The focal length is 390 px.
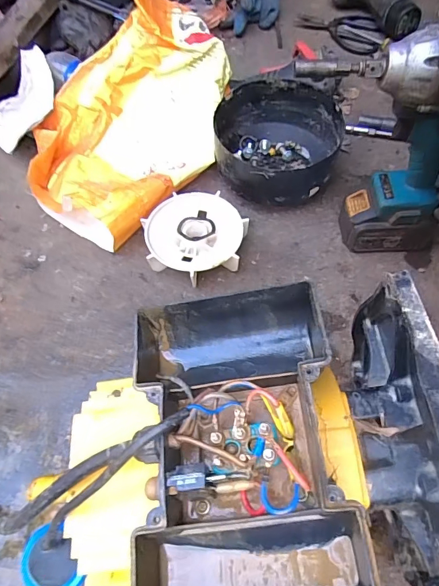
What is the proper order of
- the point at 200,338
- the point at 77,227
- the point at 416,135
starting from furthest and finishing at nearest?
the point at 77,227
the point at 416,135
the point at 200,338

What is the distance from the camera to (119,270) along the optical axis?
0.544 m

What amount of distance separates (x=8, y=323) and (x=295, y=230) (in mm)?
397

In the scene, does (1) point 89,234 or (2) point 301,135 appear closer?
(1) point 89,234

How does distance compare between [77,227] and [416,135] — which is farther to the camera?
[77,227]

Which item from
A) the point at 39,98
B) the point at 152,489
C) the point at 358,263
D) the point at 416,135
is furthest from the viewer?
the point at 39,98

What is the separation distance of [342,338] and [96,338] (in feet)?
0.996

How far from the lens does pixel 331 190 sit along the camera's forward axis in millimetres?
603

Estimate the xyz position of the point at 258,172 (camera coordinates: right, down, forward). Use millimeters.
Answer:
(51, -149, 515)

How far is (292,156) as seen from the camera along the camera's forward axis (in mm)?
632

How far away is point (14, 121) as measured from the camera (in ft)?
2.150

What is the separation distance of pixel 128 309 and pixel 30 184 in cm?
24.2

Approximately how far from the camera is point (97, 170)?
601 mm

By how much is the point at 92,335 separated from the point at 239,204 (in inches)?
11.05

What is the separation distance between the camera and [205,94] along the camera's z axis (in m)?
0.614

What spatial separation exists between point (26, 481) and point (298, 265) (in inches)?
16.08

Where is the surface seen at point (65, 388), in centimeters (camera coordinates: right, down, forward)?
(-17.8, 11.4, 46.2)

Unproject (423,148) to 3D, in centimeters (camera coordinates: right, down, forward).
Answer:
(22.1, -15.3, 43.0)

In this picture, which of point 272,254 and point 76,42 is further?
point 76,42

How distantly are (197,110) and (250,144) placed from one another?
0.303ft

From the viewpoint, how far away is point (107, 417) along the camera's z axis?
0.276 m

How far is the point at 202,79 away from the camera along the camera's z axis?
613 mm

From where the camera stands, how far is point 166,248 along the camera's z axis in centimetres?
52.4
